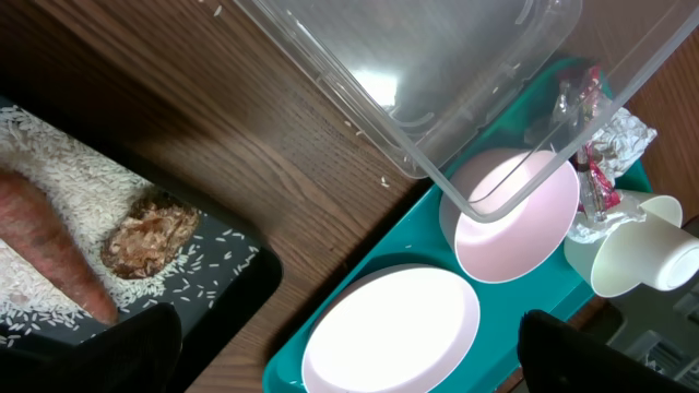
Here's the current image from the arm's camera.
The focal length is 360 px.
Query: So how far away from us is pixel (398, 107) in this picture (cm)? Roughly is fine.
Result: Approximately 26 cm.
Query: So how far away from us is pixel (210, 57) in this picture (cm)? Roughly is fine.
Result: Approximately 21 cm.
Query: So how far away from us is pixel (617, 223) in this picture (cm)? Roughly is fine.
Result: Approximately 32 cm.
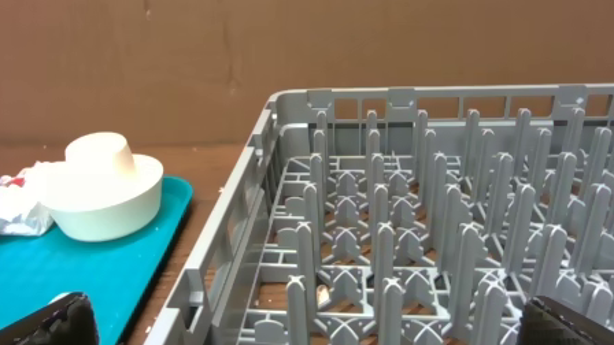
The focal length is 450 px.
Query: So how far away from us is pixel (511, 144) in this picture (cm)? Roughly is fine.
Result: Approximately 44 cm.
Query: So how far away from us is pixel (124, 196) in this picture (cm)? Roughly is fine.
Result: Approximately 42 cm.
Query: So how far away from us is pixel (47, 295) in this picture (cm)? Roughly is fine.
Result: Approximately 37 cm.
